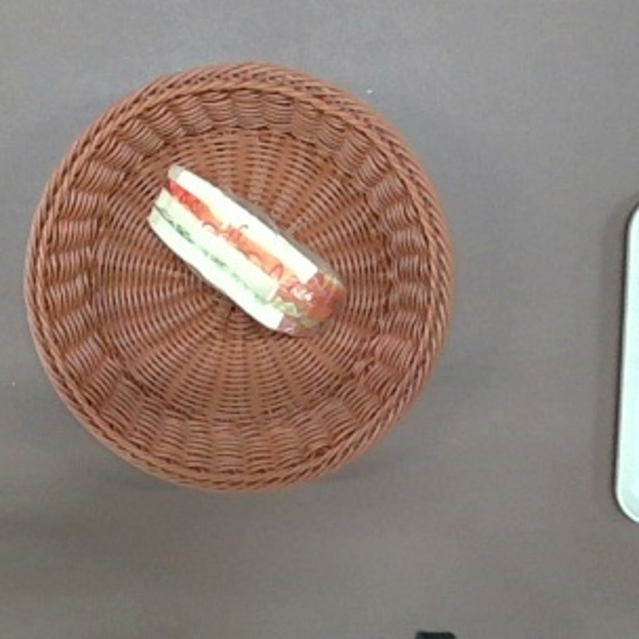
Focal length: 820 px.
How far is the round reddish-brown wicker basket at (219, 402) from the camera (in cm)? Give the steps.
Physical size ≈ 29.2 cm
Edge pixels: (238, 64), (238, 488)
Apparent size = 488 - 64 = 424 px
Distance = focal length × physical size / apparent size = 820 × 29.2 / 424 = 56.5 cm
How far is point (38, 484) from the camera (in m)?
0.651
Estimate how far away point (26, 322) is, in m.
0.622
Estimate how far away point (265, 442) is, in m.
0.614
